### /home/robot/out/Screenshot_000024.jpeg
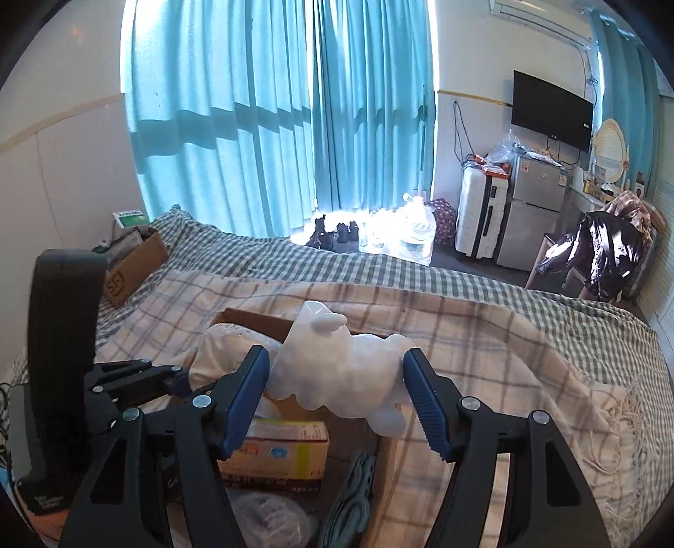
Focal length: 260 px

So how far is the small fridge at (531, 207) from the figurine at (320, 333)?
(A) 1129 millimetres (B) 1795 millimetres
(B) 1795 millimetres
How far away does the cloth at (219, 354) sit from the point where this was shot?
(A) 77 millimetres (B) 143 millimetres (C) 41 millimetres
(B) 143 millimetres
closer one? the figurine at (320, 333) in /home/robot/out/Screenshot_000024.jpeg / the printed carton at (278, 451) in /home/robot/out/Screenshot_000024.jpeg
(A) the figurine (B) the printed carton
(A) the figurine
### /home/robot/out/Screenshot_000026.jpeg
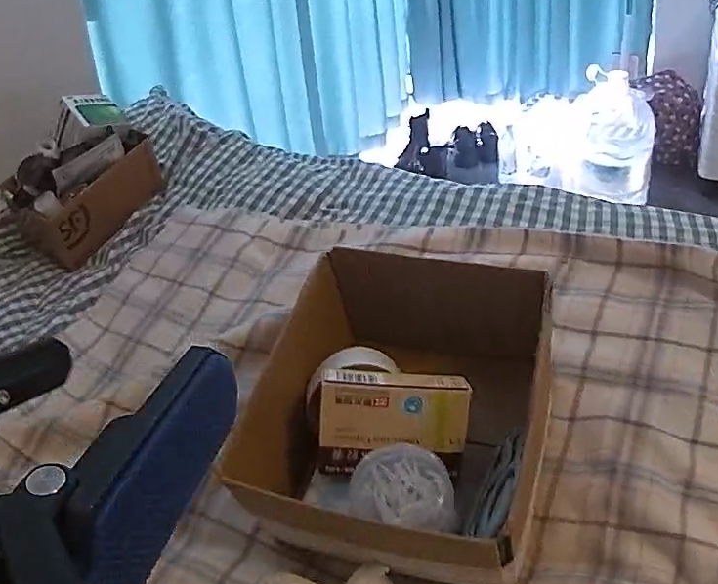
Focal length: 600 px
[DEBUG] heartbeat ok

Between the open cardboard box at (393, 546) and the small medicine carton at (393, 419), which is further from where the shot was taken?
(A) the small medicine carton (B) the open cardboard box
(A) the small medicine carton
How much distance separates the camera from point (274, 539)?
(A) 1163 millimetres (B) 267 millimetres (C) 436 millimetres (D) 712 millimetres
(C) 436 millimetres
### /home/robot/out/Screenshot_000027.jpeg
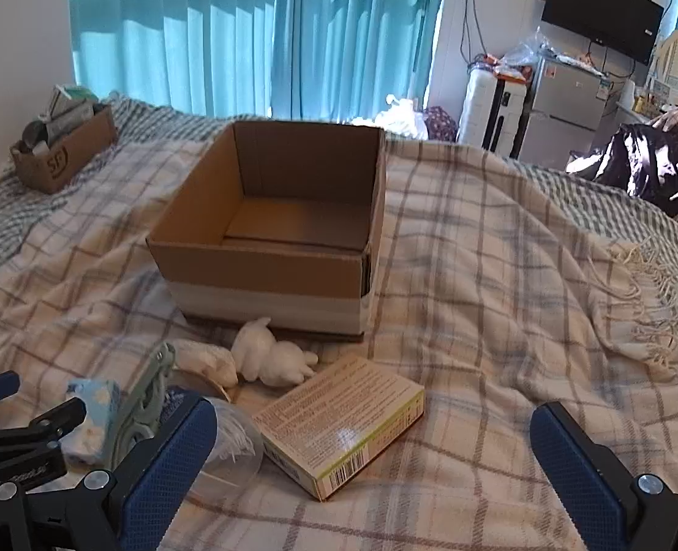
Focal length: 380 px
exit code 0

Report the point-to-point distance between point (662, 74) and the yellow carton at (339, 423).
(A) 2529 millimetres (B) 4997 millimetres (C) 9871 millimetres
(A) 2529 millimetres
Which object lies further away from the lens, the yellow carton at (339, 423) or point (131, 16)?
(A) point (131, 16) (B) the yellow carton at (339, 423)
(A) point (131, 16)
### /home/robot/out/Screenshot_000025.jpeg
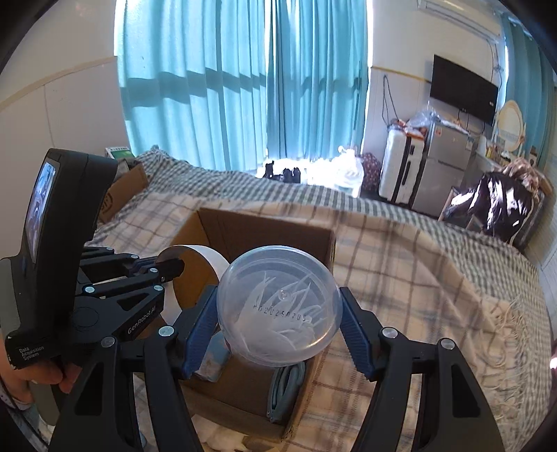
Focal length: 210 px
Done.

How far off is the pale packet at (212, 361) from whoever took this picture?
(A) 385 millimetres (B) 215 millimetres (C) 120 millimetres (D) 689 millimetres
(B) 215 millimetres
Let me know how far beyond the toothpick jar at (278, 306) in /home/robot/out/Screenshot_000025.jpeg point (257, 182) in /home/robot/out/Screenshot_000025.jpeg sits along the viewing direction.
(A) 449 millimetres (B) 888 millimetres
(A) 449 millimetres
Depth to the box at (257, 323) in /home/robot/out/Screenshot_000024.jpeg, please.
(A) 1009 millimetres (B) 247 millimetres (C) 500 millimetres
(B) 247 millimetres
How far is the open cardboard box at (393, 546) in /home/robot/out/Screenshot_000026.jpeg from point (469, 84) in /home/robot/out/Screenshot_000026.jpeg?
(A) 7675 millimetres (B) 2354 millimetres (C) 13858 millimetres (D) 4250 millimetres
(B) 2354 millimetres
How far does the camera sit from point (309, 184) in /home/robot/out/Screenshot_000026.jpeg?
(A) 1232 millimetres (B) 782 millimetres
(B) 782 millimetres
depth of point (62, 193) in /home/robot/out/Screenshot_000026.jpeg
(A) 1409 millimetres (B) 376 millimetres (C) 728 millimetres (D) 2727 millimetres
(C) 728 millimetres
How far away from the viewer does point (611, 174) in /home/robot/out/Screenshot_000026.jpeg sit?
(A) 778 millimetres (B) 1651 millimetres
(B) 1651 millimetres
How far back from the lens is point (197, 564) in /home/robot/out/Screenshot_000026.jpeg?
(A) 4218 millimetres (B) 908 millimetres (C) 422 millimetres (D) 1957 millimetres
(C) 422 millimetres
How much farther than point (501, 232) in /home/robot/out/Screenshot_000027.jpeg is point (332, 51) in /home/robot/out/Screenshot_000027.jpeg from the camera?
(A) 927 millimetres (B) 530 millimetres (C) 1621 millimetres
(C) 1621 millimetres
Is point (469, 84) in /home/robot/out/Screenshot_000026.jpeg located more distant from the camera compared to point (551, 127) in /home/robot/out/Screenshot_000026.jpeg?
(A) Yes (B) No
(A) Yes
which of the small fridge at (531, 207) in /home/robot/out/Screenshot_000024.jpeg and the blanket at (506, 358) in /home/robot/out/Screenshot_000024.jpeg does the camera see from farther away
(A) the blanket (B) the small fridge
(B) the small fridge
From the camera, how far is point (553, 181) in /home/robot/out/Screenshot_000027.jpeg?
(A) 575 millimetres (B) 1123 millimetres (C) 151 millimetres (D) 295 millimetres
(A) 575 millimetres
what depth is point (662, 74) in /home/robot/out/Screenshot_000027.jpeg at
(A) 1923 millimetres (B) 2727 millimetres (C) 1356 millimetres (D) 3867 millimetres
(C) 1356 millimetres
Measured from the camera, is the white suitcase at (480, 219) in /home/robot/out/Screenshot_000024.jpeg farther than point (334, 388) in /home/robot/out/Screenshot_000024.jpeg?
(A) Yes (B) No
(A) Yes
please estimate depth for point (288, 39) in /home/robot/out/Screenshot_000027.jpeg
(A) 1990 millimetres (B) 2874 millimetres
(A) 1990 millimetres
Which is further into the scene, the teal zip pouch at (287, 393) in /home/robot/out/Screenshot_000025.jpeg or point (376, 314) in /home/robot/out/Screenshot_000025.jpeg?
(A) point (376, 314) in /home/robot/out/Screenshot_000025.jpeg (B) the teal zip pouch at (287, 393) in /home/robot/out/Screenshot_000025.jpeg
(A) point (376, 314) in /home/robot/out/Screenshot_000025.jpeg
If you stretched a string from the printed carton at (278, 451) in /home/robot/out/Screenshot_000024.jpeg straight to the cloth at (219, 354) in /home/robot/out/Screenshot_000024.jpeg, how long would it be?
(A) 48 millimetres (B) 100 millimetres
(B) 100 millimetres
